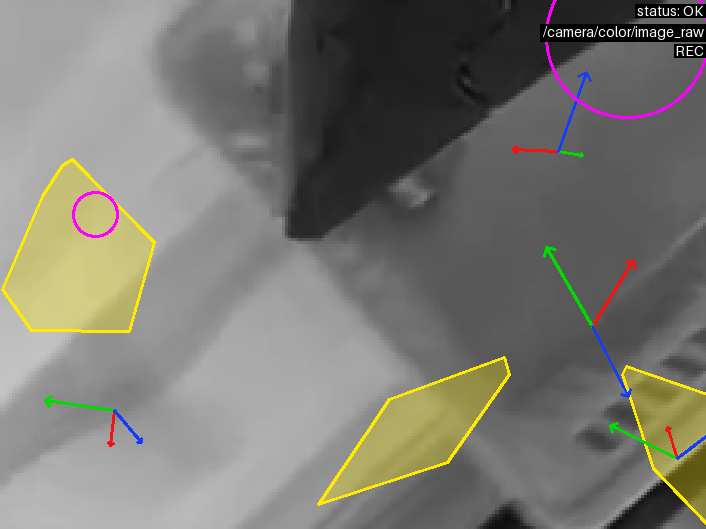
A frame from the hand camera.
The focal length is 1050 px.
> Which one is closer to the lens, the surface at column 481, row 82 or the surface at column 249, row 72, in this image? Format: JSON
{"estimate": "surface at column 481, row 82"}
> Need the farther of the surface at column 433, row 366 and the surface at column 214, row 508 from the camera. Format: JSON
{"estimate": "surface at column 214, row 508"}
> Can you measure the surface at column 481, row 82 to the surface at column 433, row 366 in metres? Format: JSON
{"estimate_m": 0.113}
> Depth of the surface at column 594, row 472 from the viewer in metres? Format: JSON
{"estimate_m": 0.187}
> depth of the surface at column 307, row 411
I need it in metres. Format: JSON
{"estimate_m": 0.235}
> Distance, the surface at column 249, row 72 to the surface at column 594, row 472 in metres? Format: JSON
{"estimate_m": 0.095}
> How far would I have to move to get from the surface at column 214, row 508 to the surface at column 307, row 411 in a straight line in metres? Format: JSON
{"estimate_m": 0.031}
